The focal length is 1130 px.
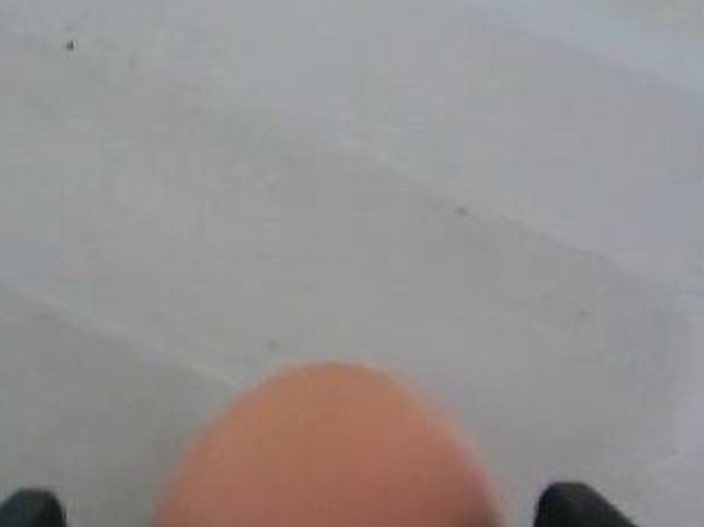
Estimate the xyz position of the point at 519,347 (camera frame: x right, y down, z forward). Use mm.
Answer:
(23, 12, 159)

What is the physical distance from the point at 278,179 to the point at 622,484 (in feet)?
0.209

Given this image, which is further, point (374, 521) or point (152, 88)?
point (152, 88)

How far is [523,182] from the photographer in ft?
0.538

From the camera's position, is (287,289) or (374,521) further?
(287,289)

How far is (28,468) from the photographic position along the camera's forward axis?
152 mm

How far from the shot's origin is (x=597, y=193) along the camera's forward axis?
0.164m

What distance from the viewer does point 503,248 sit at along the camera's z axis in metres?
0.162

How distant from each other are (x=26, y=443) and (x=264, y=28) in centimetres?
6.9

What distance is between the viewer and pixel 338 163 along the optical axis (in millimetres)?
164

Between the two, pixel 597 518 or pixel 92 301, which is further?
pixel 92 301

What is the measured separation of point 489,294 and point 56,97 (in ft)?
0.223

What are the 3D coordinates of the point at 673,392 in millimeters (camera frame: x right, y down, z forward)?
(44, 18, 158)

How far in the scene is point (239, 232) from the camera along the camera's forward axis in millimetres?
160

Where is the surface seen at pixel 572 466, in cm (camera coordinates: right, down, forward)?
(3.0, 2.8, 15.6)

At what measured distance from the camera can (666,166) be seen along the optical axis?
0.165 meters

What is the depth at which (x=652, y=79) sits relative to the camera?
0.168 metres

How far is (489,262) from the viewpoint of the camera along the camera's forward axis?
16.1 centimetres

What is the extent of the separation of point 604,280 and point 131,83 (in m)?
0.073
